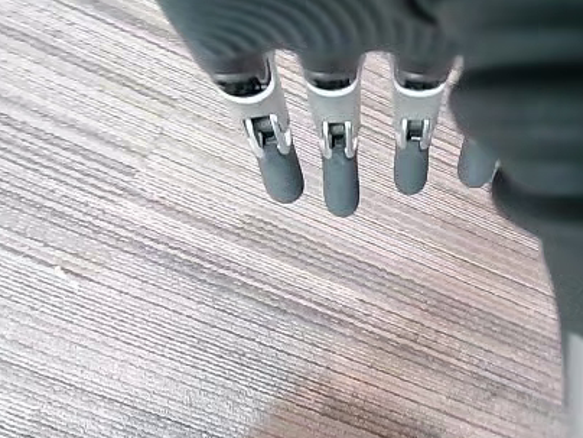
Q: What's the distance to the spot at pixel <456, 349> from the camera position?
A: About 0.403 metres.
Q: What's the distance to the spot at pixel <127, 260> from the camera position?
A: About 0.421 metres.
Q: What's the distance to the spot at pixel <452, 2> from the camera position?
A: About 0.055 metres.
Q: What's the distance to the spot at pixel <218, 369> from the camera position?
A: About 0.391 metres.
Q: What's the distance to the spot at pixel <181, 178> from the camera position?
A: About 0.452 metres.
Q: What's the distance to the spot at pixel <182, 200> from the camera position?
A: About 0.445 metres.
